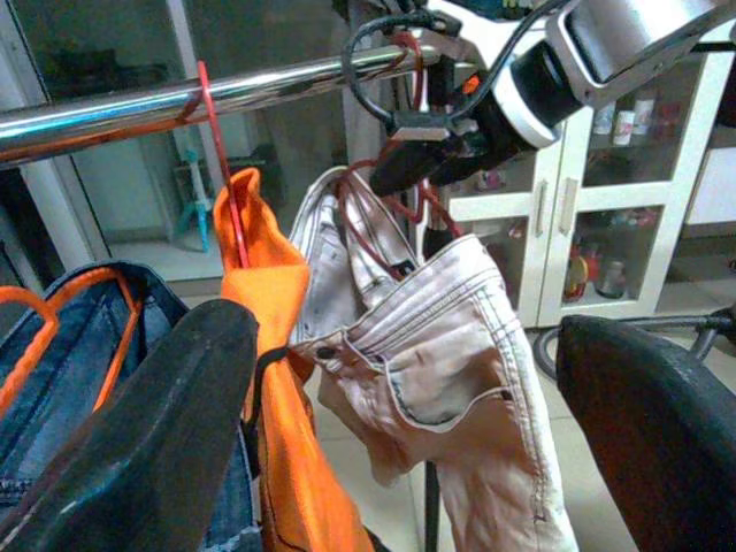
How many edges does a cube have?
Twelve edges

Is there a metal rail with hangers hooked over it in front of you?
Yes, a shiny metal rail runs across the upper part of the view with hangers on it.

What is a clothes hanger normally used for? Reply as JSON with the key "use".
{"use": "hanging up clothes so they can be stored or dried"}

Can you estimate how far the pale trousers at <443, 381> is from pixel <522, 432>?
0.065 meters

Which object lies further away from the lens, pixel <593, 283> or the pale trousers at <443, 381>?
Pixel <593, 283>

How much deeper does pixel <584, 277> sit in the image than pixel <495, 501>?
0.911 meters

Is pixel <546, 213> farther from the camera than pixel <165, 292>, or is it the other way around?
Pixel <546, 213>

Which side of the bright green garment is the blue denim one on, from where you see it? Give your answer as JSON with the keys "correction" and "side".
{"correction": "the bright garment beside the denim is orange, not green", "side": "left"}

